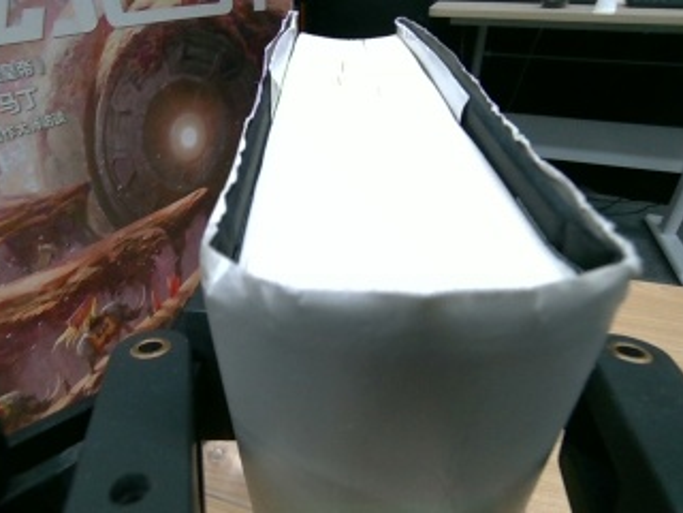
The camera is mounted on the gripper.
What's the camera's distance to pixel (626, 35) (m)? 1.481 m.
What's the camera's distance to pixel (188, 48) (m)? 0.194 m.
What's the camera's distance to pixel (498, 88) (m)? 1.669 m.
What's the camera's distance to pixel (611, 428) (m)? 0.064 m.
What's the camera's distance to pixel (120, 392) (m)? 0.065 m.
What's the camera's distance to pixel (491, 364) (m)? 0.052 m.
